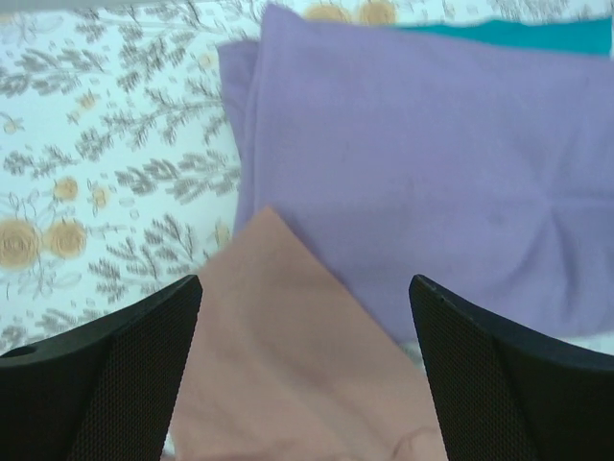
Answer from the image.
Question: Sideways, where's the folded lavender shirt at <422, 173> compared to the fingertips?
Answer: 7.4 centimetres to the right

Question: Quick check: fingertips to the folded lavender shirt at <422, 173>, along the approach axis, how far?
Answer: 10.2 centimetres

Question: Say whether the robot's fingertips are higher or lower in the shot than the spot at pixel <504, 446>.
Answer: higher

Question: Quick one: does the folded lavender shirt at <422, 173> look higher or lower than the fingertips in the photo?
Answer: higher

